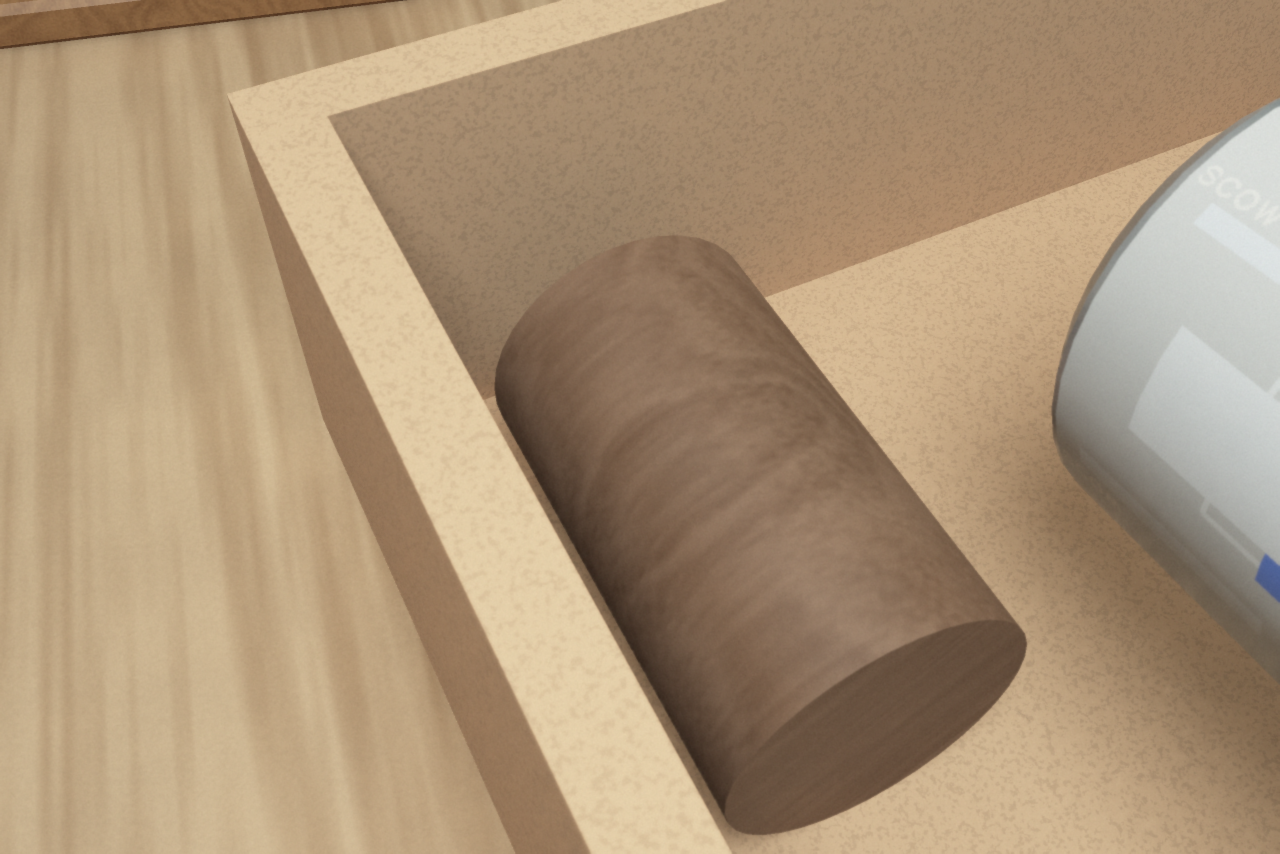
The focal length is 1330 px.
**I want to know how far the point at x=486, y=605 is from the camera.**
Roughly 13.9 cm.

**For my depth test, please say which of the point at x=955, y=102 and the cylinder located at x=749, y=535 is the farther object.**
The point at x=955, y=102.

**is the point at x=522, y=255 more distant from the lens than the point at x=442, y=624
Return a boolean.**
True

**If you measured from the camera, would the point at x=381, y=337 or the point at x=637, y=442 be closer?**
The point at x=381, y=337.

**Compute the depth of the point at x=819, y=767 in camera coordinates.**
Roughly 18.1 cm.

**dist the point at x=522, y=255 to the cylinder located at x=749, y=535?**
Roughly 7.8 cm.

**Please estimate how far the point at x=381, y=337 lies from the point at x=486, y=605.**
Roughly 4.2 cm.

